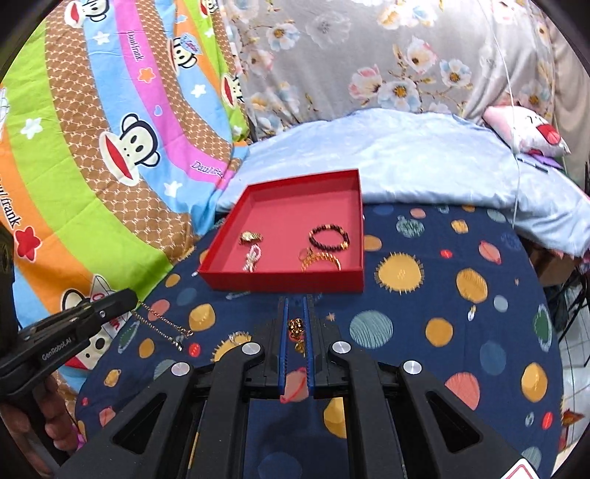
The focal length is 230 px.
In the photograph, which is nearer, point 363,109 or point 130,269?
point 130,269

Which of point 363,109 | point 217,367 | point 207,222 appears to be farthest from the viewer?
point 363,109

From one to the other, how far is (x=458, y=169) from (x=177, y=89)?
0.946 meters

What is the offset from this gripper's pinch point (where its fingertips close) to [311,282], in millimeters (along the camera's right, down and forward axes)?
(17, 6, 153)

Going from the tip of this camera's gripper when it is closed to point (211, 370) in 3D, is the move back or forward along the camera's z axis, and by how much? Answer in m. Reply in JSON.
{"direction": "back", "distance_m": 0.062}

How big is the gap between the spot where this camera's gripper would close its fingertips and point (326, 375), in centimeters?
6.6

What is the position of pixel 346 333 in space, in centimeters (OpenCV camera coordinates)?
(5.7, 9.7, 24.3)

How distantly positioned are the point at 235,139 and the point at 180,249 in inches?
27.76

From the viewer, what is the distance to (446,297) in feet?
0.785

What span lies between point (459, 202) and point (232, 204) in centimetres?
51.5

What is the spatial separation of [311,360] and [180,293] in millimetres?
363

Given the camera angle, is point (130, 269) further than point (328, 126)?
No

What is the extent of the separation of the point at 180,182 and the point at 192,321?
1.446 feet

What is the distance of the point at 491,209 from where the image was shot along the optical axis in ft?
1.141

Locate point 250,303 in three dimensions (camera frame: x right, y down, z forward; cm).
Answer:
(-6.4, 7.8, 31.2)

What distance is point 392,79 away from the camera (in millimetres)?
800

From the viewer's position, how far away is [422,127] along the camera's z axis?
78.4 cm

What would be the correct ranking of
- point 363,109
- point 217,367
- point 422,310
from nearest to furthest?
point 217,367 < point 422,310 < point 363,109

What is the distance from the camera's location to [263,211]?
0.477 metres

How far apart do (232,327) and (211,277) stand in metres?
0.084

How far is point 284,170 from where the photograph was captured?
0.617 meters

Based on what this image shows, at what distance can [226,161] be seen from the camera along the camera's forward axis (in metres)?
0.693

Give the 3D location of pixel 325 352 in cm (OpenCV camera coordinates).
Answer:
(1.0, 3.7, 7.5)

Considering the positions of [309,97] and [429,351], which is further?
[309,97]

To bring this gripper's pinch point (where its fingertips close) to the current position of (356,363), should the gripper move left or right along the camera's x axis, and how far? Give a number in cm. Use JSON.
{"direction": "right", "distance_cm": 1.8}

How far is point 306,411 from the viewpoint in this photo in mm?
182

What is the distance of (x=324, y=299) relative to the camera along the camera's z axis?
28.7cm
